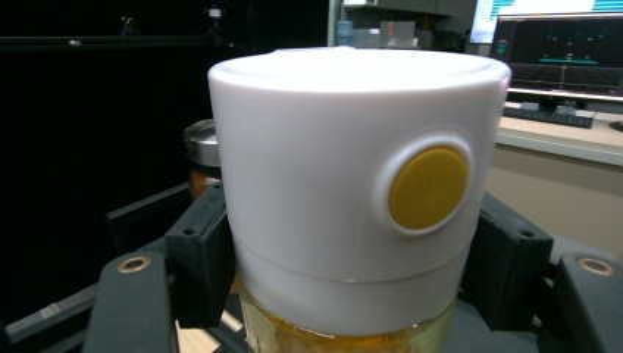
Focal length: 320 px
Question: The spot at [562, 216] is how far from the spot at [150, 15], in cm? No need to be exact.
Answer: Best guess: 172 cm.

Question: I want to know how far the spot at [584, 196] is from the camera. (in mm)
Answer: Roughly 1199 mm.

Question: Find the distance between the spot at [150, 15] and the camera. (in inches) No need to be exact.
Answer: About 43 in from the camera.

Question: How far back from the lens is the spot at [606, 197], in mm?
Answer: That's 1157 mm.

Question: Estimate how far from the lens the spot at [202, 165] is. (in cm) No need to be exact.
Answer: Around 17 cm.

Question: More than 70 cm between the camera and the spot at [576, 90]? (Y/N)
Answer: Y

